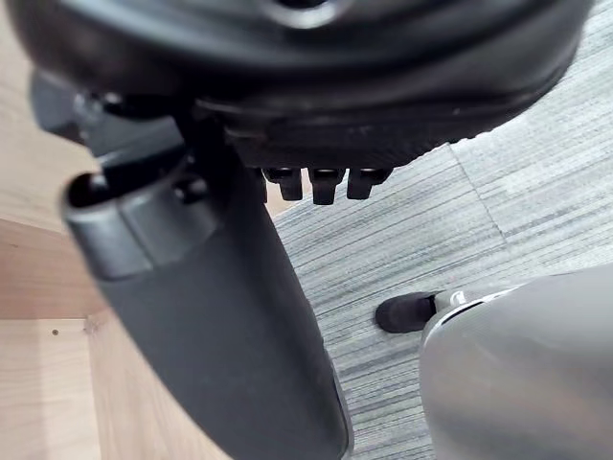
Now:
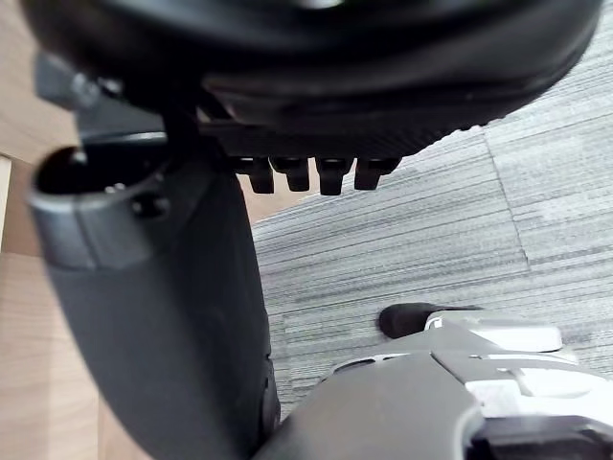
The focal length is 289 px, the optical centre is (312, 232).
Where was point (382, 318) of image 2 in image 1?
[378, 315]
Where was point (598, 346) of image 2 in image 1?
hidden
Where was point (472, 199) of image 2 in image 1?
[440, 186]
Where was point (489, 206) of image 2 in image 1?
[456, 190]
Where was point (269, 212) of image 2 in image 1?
hidden
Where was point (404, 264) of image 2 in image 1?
[389, 259]
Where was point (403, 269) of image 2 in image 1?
[389, 264]
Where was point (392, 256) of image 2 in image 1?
[376, 253]
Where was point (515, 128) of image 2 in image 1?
hidden
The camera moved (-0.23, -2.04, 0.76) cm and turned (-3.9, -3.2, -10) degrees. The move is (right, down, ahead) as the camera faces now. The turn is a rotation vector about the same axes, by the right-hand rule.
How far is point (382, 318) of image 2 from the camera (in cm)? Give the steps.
In image 1: (378, 315)
Lens distortion: small
Without the rotation = (378, 315) rotated by (3.9, 3.2, 10) degrees = (380, 307)
Shift in y = 307 − 318 = -11 px
Pixels from centre = 307 − 232 = 75 px
Depth = (focal length × move down − pixels from centre × move ahead) / shift = (289 × (-2.04) − 75 × 0.76) / (-11) = (-589.56 − 57) / (-11) = -646.56 / (-11) = 58.8 cm
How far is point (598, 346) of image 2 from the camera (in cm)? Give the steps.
In image 1: hidden, so can't triangulate
Depth by eye ≈ 47.8 cm
